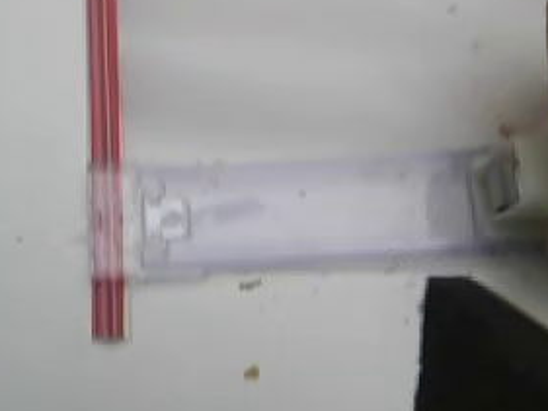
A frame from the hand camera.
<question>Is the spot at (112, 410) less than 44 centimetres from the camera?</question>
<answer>Yes</answer>
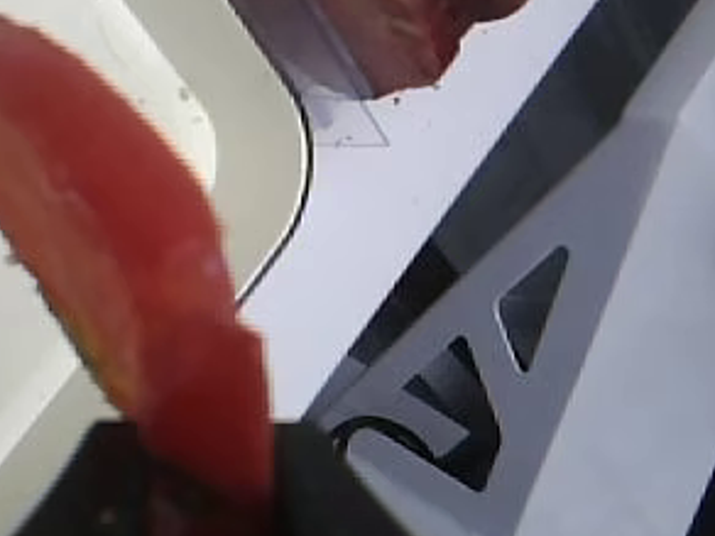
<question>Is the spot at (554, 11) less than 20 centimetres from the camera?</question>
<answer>No</answer>
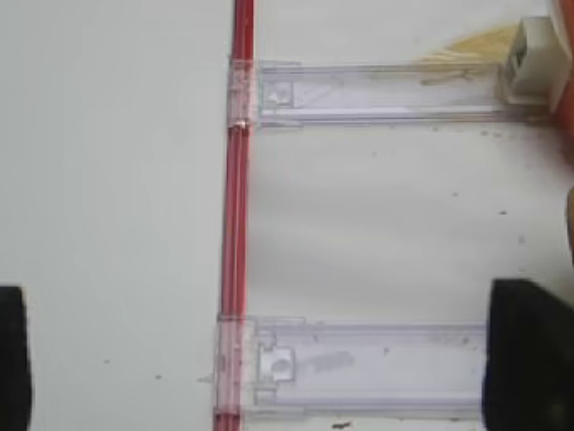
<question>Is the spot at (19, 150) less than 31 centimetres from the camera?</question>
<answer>No</answer>
